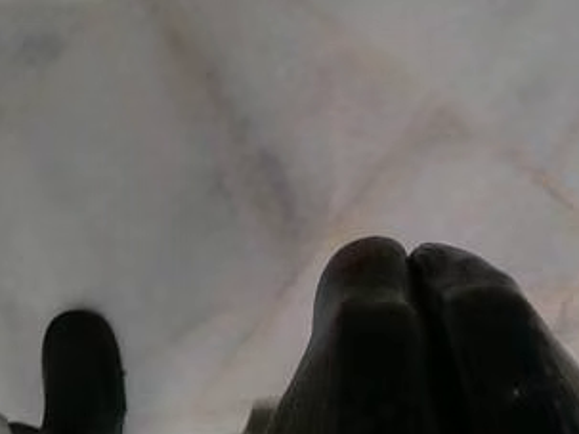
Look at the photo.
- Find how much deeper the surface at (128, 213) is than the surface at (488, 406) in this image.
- It's 631 mm farther away.
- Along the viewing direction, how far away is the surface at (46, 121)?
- Looks like 716 mm.
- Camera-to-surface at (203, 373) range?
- I'd estimate 668 mm.
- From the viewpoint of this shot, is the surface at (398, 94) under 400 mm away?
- No.
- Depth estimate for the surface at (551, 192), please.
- Roughly 630 mm from the viewpoint.
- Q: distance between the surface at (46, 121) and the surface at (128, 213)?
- They're about 118 mm apart.
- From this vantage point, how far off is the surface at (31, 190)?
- 713 mm.
